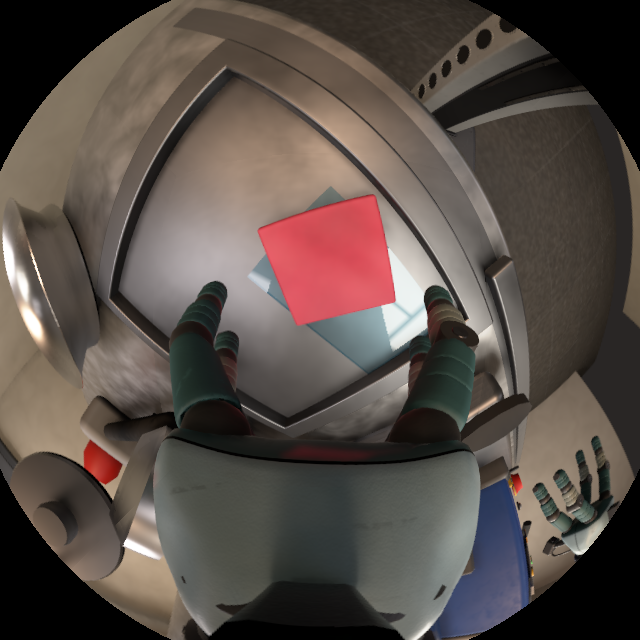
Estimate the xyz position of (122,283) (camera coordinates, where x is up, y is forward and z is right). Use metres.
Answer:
(0.049, 0.197, -0.267)

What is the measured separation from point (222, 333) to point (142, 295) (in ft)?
0.604

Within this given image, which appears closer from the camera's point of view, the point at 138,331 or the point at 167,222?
the point at 167,222

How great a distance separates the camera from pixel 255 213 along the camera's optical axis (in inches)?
6.34

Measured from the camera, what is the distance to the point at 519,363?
23.8 cm

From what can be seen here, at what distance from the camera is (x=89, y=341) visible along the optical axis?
240 mm

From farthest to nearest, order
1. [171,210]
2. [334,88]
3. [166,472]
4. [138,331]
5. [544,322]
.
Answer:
[544,322] → [138,331] → [171,210] → [334,88] → [166,472]

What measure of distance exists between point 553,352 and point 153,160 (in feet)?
10.447

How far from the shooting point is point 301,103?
9.6 cm

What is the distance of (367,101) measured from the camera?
0.112 m

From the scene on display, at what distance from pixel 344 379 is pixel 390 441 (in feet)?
0.739

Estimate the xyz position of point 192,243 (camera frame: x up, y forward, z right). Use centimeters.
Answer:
(7.5, 17.4, -12.6)

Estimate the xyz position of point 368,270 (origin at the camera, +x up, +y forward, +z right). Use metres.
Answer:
(0.042, 0.174, 0.041)

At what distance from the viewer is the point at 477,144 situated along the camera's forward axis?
2.031 ft

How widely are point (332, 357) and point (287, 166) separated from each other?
0.662ft

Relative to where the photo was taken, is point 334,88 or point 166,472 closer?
point 166,472

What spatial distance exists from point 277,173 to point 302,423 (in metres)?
0.316

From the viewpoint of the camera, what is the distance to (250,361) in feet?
0.833

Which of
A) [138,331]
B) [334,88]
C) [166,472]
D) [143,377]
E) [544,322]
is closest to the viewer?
[166,472]

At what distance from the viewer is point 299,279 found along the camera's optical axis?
0.594ft

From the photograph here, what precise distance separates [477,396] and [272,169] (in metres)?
0.385

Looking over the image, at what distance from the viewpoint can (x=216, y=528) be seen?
18mm

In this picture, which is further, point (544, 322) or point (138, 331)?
point (544, 322)
